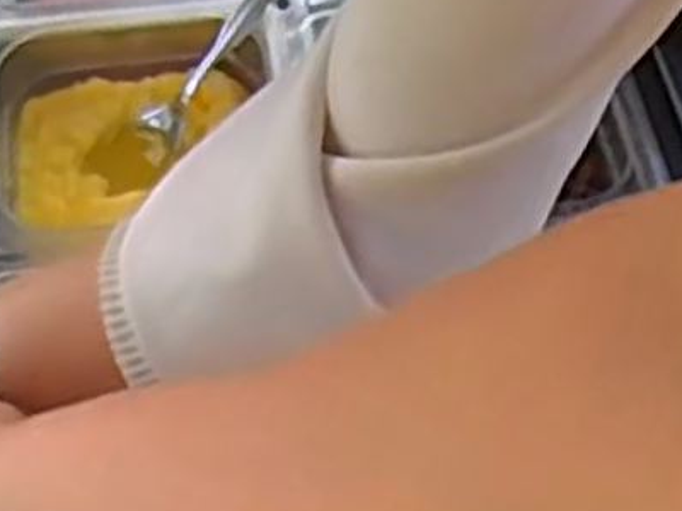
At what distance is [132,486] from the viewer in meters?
0.364

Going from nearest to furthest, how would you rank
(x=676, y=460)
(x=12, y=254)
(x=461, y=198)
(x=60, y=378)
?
(x=676, y=460), (x=461, y=198), (x=60, y=378), (x=12, y=254)

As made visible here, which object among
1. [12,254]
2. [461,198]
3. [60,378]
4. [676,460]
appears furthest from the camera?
[12,254]

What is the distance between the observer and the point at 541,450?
1.009 feet

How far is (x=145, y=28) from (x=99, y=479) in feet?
1.369

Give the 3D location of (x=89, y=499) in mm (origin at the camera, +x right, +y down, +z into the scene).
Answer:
(-69, 67, 367)

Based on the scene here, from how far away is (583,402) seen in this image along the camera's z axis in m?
0.304

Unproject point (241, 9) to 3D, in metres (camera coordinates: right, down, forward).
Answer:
(-0.056, -0.139, 0.743)

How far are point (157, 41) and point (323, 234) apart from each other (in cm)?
33.2

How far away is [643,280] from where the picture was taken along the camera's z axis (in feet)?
1.009

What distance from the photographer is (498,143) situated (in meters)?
0.429

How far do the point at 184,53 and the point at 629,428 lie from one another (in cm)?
50.0

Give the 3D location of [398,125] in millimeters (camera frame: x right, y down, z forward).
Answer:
(18, -42, 430)

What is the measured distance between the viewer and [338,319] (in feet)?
1.486

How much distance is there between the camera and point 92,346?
1.601ft

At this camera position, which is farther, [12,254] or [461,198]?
[12,254]

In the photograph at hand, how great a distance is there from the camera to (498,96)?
1.373 feet

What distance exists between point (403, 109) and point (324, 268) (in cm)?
6.1

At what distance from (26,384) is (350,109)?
161 millimetres

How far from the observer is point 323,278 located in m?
0.450

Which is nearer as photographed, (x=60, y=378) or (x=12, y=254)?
(x=60, y=378)

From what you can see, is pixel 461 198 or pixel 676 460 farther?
pixel 461 198

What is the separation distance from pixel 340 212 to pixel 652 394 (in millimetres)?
170
